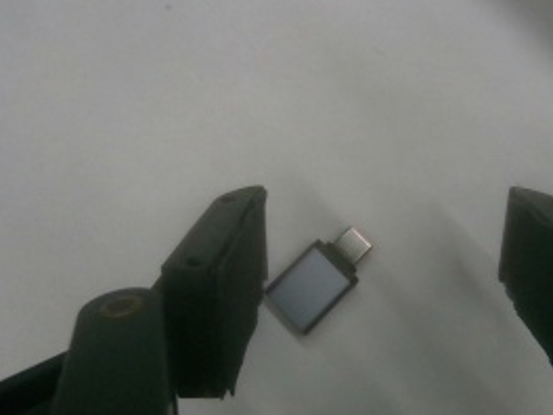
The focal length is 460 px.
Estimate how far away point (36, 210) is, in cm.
11.4
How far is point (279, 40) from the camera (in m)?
0.132
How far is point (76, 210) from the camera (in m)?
0.115
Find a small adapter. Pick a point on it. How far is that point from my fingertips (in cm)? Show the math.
Where the fingertips would meet: at (378, 213), depth ~ 11.2 cm
Small adapter: at (315, 284), depth ~ 11.0 cm
Ahead = object depth - fingertip depth = 11.0 - 11.2 = -0.2 cm
Right of the fingertips ~ -1.5 cm
Down from the fingertips ~ 1.7 cm
Distance = sqrt(ahead**2 + right**2 + down**2) = sqrt((-0.2)**2 + (-1.5)**2 + 1.7**2) = 2.3 cm
